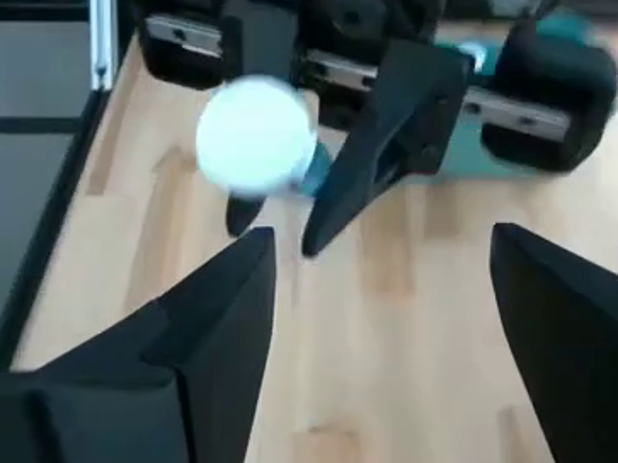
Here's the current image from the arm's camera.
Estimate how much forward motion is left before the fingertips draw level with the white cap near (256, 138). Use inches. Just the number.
1.0
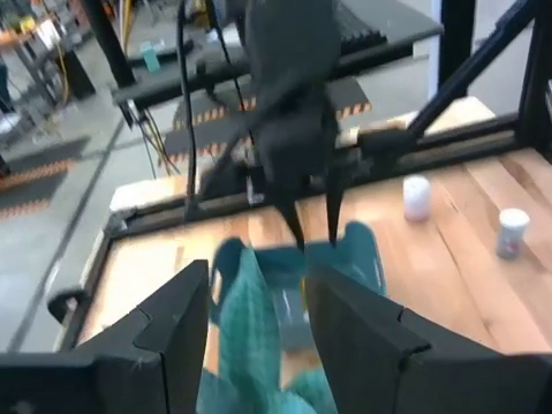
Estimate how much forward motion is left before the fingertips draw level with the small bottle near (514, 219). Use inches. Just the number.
11.3
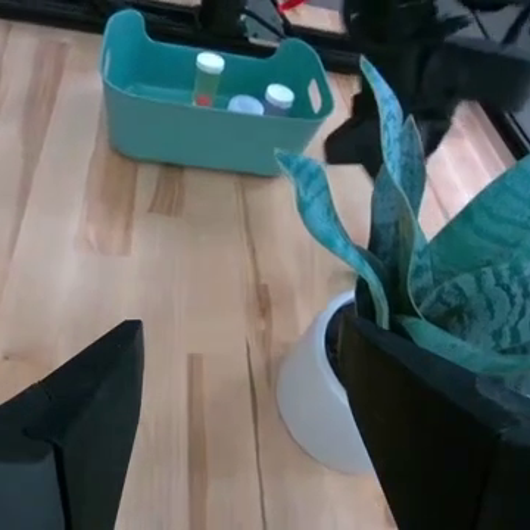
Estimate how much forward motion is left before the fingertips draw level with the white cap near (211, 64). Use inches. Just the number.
15.7
